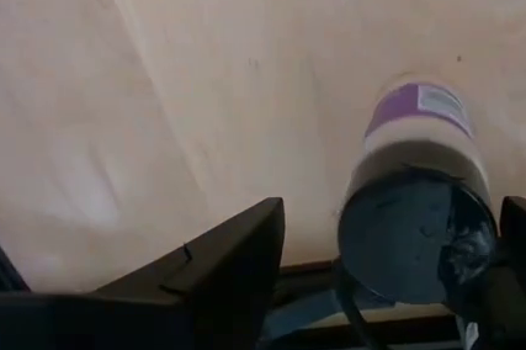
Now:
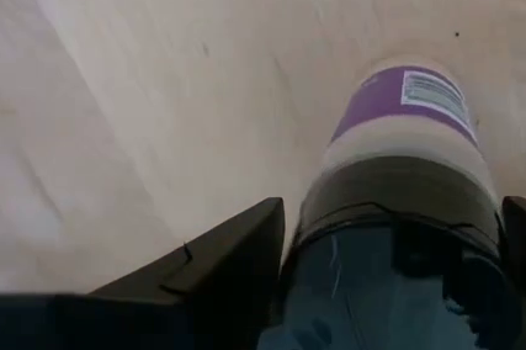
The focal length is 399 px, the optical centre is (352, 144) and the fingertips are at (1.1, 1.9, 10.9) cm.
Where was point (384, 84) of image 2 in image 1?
[404, 94]
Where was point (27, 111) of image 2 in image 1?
[100, 110]
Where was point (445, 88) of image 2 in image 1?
[451, 101]
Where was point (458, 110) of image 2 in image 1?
[462, 119]
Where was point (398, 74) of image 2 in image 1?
[414, 88]
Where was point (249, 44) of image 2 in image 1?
[292, 61]
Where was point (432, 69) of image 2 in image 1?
[441, 86]
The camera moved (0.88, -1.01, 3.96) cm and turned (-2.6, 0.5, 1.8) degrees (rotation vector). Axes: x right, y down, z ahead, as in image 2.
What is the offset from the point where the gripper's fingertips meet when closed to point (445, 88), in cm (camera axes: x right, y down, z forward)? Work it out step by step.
In image 1: (451, 101)
Lens distortion: small
With the camera's turn undone = (451, 101) rotated by (2.6, -0.5, -1.8) degrees = (446, 80)
Disparity in y = 80 − 88 = -8 px, too small to triangulate
Depth by eye ≈ 13.2 cm
Right of the camera = (x − centre x) × depth ÷ focal length = (445 − 352) × 13.2 ÷ 399 = 3.1 cm
Down from the camera = (y − centre y) × depth ÷ focal length = (88 − 144) × 13.2 ÷ 399 = -1.9 cm
Offset = (right, down, depth) − fingertips = (3.1, -1.9, 13.2) − (1.1, 1.9, 10.9) = (2.0, -3.8, 2.3) cm
If I closed now, would that point be between the fingertips? no
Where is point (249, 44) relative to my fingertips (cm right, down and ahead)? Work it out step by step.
In image 1: (292, 61)
Lens distortion: small
With the camera's turn undone = (292, 61) rotated by (2.6, -0.5, -1.8) degrees = (285, 44)
Disparity in x = 285 − 249 = 36 px
Pixels from centre = 285 − 352 = -67 px
Depth = (focal length × move right − pixels from centre × move ahead) ÷ disparity = (399 × 0.88 − (-67) × 3.96) ÷ 36 = (351.12 − (-265.32)) ÷ 36 = 616.44 ÷ 36 = 17.1 cm
Right of the camera = (x − centre x) × depth ÷ focal length = (249 − 352) × 17.1 ÷ 399 = -4.4 cm
Down from the camera = (y − centre y) × depth ÷ focal length = (44 − 144) × 17.1 ÷ 399 = -4.3 cm
Offset = (right, down, depth) − fingertips = (-4.4, -4.3, 17.1) − (1.1, 1.9, 10.9) = (-5.5, -6.2, 6.2) cm
If I closed now, would that point be between the fingertips? no
